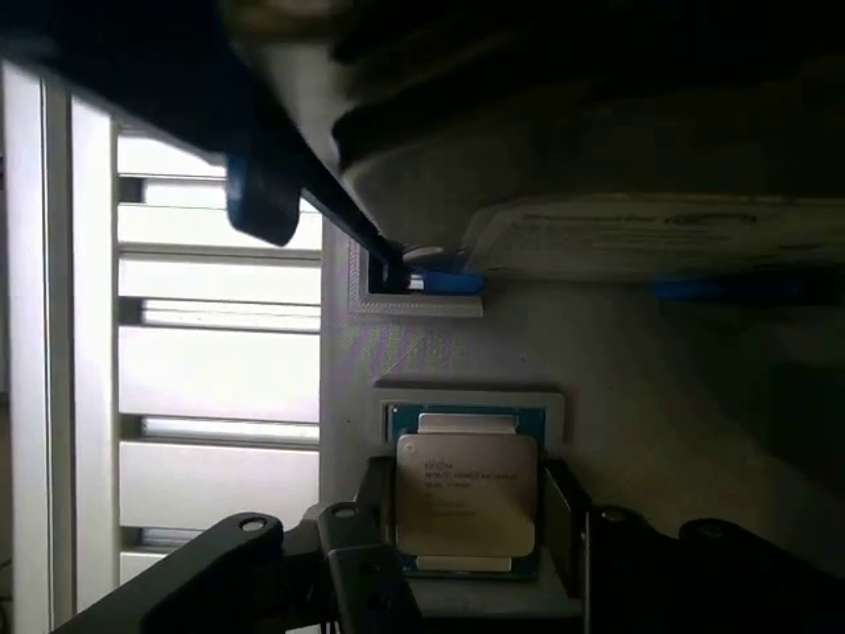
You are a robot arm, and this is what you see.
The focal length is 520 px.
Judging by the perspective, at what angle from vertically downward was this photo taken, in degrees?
5
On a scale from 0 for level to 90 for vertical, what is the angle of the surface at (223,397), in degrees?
2
